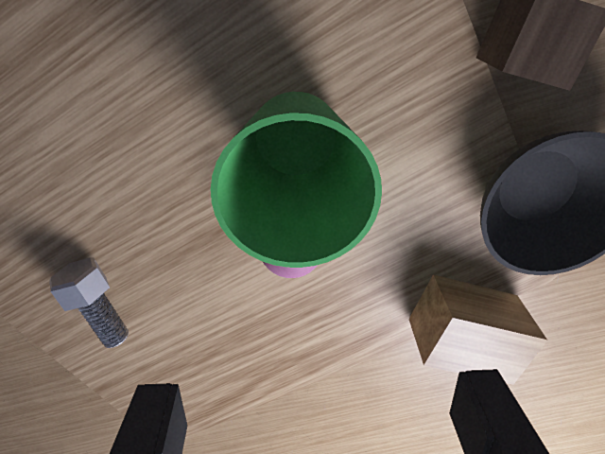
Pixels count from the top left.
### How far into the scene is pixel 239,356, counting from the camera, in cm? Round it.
37

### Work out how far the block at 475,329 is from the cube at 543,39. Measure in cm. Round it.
18

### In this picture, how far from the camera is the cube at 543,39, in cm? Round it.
21

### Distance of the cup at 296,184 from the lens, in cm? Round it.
28

